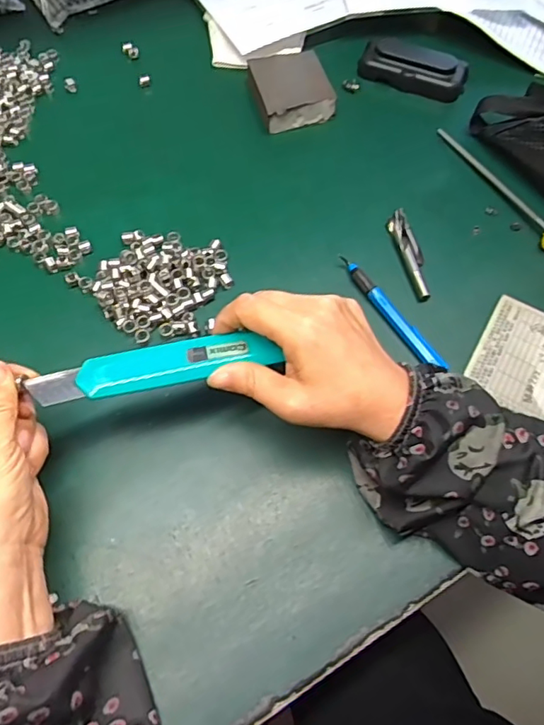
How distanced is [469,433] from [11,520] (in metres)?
0.244

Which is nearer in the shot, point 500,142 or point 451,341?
point 451,341

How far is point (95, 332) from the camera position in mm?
402

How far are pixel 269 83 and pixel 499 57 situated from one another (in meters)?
0.262

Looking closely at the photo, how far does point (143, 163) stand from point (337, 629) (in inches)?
15.53

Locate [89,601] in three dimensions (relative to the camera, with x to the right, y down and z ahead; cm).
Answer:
(-10.6, 13.7, 33.2)

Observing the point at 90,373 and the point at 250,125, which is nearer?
the point at 90,373

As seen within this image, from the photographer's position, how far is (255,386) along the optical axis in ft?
1.013

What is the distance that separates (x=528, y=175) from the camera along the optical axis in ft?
1.510

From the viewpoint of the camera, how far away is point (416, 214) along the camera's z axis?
453mm

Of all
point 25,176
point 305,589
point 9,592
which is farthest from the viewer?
point 25,176

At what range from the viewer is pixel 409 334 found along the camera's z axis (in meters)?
0.398

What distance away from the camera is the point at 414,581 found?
34.1cm

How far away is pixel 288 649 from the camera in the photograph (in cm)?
32.6

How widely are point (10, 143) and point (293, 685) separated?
479 mm

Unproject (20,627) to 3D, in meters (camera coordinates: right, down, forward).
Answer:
(-0.122, 0.127, 0.281)

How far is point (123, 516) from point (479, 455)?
0.218m

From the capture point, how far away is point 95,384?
0.307 metres

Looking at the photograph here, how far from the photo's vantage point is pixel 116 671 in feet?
1.027

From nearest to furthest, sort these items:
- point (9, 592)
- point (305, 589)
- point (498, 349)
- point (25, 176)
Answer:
point (9, 592) < point (305, 589) < point (498, 349) < point (25, 176)

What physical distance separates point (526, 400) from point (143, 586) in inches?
11.16

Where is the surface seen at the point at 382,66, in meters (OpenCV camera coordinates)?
(0.113, -0.303, 0.510)

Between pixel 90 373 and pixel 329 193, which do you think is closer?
pixel 90 373
